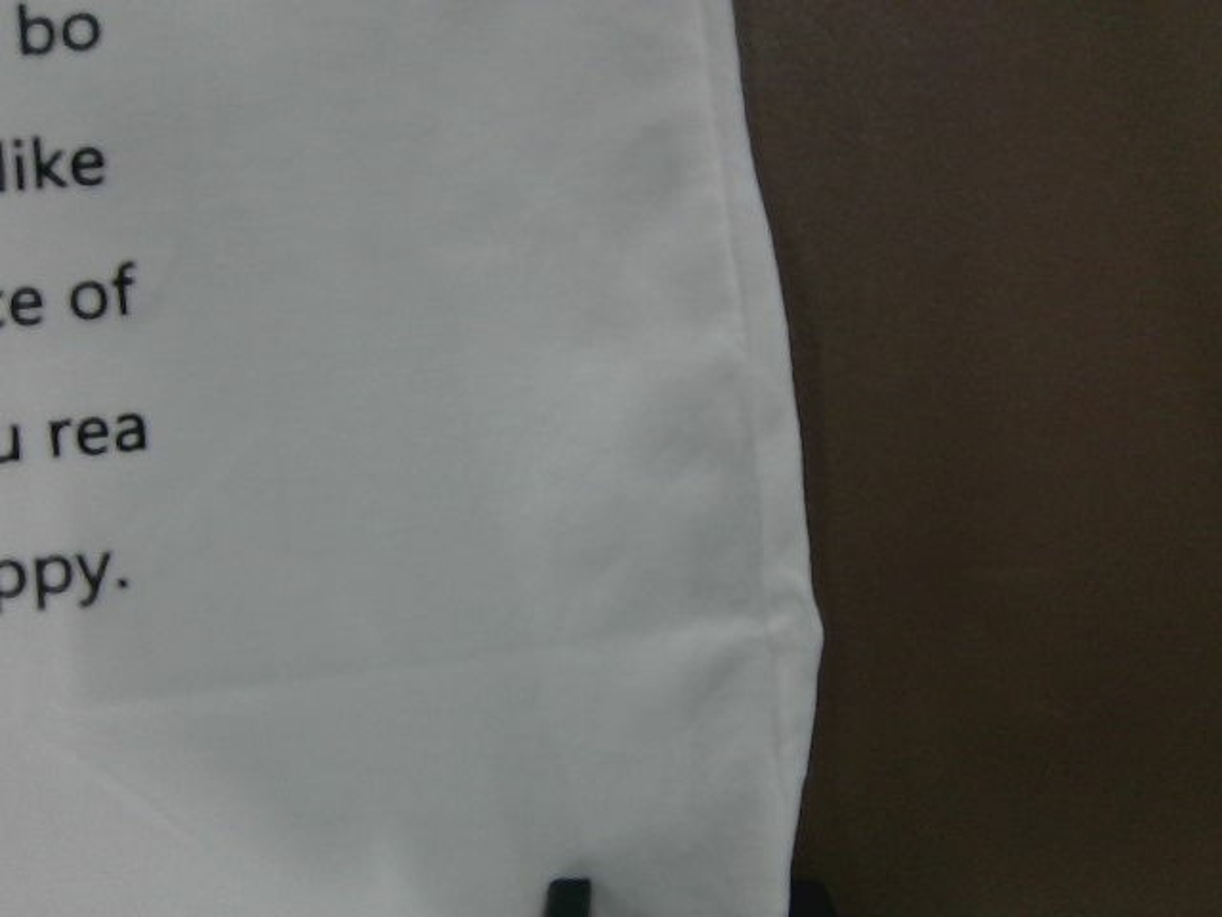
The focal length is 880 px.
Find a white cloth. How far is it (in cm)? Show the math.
Location: (461, 631)
Endpoints: (21, 458), (799, 458)
Size in the image = 799 - 21 = 778 px
Physical size ≈ 12.6 cm
Distance from the camera = focal length × physical size / size in the image = 880 × 12.6 / 778 = 14.3 cm
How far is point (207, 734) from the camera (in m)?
0.143
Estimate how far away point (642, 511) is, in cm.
14.4
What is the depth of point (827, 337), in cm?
14.5
